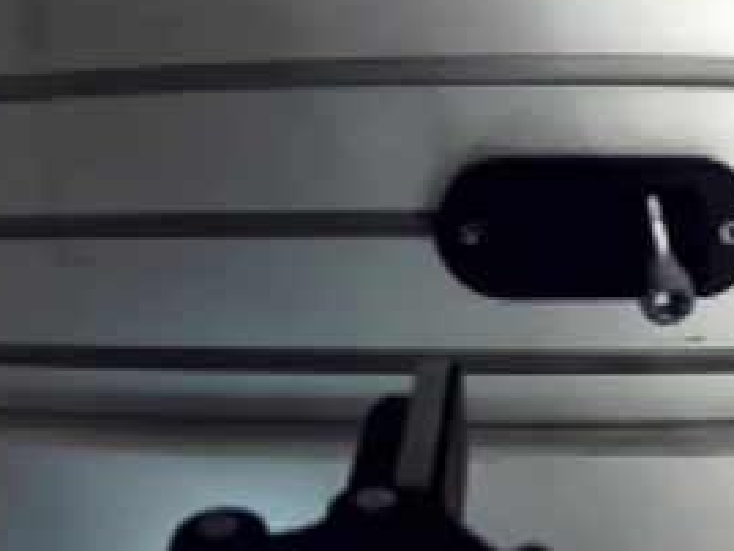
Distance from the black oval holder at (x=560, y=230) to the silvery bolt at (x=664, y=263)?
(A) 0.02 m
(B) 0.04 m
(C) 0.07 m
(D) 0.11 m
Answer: (B) 0.04 m
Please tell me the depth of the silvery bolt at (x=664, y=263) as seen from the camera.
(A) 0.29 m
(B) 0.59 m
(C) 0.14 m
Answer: (A) 0.29 m
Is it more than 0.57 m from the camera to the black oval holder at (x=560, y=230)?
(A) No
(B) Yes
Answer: (A) No
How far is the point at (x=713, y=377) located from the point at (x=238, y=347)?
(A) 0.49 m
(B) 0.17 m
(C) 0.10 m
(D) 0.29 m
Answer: (B) 0.17 m
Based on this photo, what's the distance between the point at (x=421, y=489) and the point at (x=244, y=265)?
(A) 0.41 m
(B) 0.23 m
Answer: (B) 0.23 m
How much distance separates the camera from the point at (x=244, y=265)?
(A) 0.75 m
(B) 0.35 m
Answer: (B) 0.35 m
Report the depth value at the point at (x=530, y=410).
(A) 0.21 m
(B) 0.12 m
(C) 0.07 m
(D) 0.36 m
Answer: (D) 0.36 m
